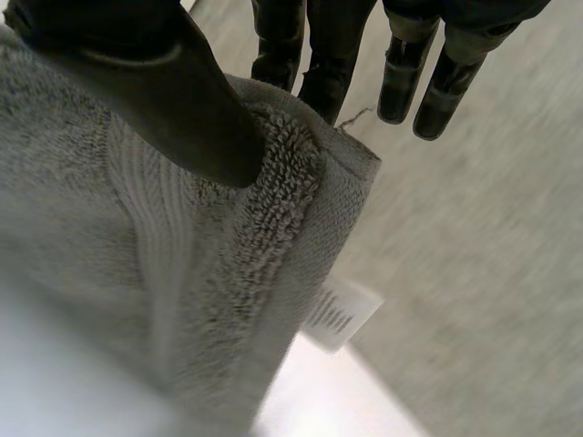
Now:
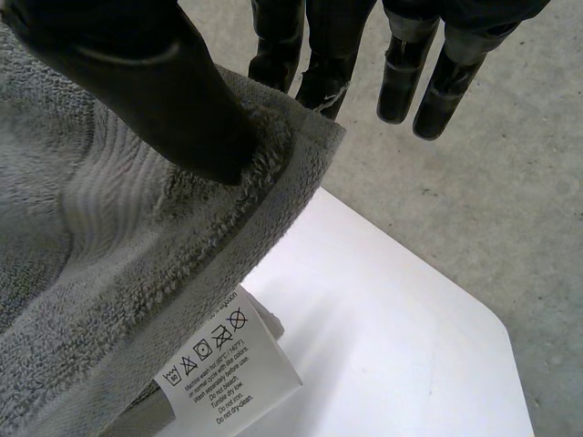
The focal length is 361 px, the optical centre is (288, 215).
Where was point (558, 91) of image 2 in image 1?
[575, 299]
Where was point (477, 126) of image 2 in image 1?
[493, 310]
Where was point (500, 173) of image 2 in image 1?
[511, 361]
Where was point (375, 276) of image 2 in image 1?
out of view
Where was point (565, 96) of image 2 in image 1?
[581, 306]
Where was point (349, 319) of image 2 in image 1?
out of view
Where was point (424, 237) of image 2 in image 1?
[427, 403]
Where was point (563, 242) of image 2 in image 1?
out of view
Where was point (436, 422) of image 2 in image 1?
out of view
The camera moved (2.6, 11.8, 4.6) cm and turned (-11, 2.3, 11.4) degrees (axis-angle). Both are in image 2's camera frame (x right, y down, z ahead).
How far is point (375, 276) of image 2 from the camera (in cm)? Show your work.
Same point in image 1: out of view, so can't triangulate
Depth by eye ≈ 55.2 cm
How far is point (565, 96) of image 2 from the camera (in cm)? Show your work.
Same point in image 1: (581, 306)
Lens distortion: small
Corrected for the turn = (581, 306) rotated by (11, -2.3, -11.4) degrees = (559, 179)
Parallax in y = 179 - 96 = 83 px
Pixels from centre = 179 - 215 = -36 px
Depth = (focal length · move down - pixels from centre · move ahead) / parallax = (361 · 11.8 - (-36) · 4.6) / 83 = (4259.8 - (-165.6)) / 83 = 4425.4 / 83 = 53.3 cm
